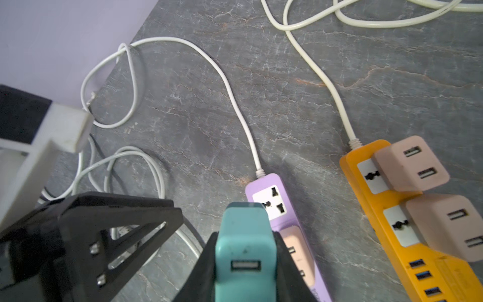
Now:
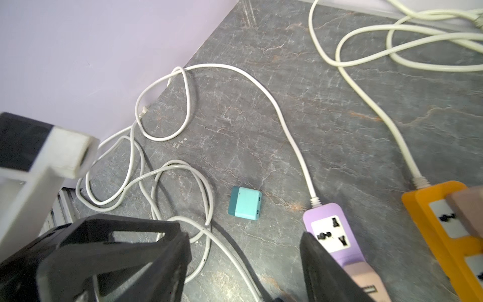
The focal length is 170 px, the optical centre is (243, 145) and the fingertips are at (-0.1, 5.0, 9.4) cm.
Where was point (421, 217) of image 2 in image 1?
[352, 178]
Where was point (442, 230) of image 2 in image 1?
[367, 188]
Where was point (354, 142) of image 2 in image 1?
[299, 111]
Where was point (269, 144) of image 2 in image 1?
[218, 120]
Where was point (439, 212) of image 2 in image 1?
[365, 171]
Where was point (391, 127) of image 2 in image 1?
[332, 92]
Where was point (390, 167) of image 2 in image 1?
[330, 132]
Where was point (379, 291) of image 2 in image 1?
[297, 251]
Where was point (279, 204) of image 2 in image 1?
[228, 180]
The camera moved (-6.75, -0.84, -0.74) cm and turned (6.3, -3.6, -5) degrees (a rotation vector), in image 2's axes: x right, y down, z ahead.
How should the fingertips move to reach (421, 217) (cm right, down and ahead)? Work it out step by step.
Same point in image 1: (352, 178)
Lens distortion: small
Corrected for the turn = (352, 178) rotated by (-6.3, 3.6, 5) degrees = (367, 211)
Shift in x = 367 - 421 = -54 px
Pixels from centre = 367 - 243 = 124 px
Depth = (focal length * move right - pixels from centre * move ahead) / shift = (170 * (-6.75) - 124 * (-0.74)) / (-54) = (-1147.5 - (-91.76)) / (-54) = -1055.74 / (-54) = 19.6 cm
Right of the camera ~ 20.5 cm
Down from the camera ~ 7.8 cm
Offset = (right, down, depth) - fingertips = (20.5, 7.8, 19.6) - (-0.1, 5.0, 9.4) = (20.6, 2.8, 10.2) cm
Is that point where the fingertips would close? no
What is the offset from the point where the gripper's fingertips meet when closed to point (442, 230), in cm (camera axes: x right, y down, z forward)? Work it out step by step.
Same point in image 1: (367, 188)
Lens distortion: small
Corrected for the turn = (367, 188) rotated by (-6.3, 3.6, 5) degrees = (384, 224)
Shift in x = 384 - 442 = -58 px
Pixels from centre = 384 - 243 = 141 px
Depth = (focal length * move right - pixels from centre * move ahead) / shift = (170 * (-6.75) - 141 * (-0.74)) / (-58) = (-1147.5 - (-104.34)) / (-58) = -1043.16 / (-58) = 18.0 cm
Right of the camera ~ 21.1 cm
Down from the camera ~ 8.6 cm
Offset = (right, down, depth) - fingertips = (21.1, 8.6, 18.0) - (-0.1, 5.0, 9.4) = (21.2, 3.6, 8.6) cm
Is that point where the fingertips would close? no
